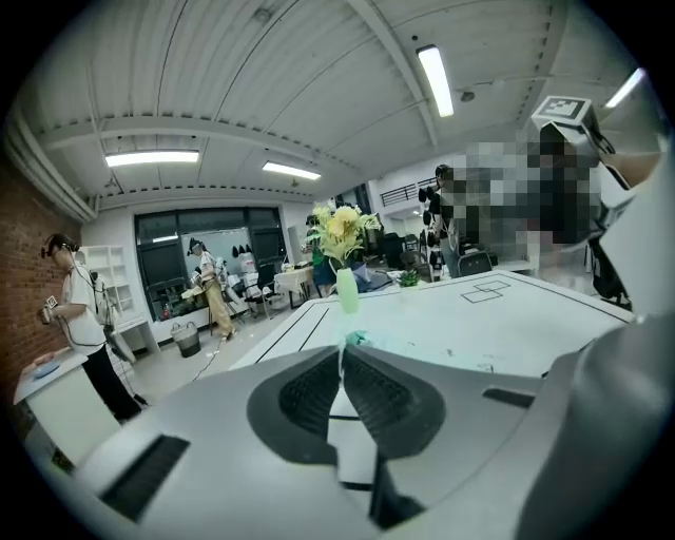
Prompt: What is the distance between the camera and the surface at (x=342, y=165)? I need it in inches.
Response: 124.8 in

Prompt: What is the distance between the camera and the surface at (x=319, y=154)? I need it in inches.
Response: 103.0 in

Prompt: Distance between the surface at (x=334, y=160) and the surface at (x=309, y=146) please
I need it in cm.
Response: 78.0 cm

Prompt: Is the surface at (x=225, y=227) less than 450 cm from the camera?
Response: yes

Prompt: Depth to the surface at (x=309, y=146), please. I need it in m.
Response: 2.336 m

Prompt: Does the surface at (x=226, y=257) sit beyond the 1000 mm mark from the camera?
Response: yes

